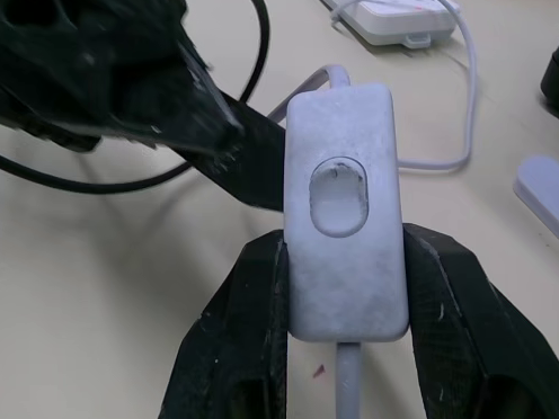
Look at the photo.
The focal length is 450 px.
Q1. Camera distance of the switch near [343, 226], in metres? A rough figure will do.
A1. 0.09 metres

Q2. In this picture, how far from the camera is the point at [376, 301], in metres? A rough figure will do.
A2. 0.09 metres

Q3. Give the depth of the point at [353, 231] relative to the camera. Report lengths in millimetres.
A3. 89 millimetres

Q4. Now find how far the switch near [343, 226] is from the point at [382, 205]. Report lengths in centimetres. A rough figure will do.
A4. 1 centimetre

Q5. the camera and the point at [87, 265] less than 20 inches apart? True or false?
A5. true

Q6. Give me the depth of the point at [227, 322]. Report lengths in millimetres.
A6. 68 millimetres

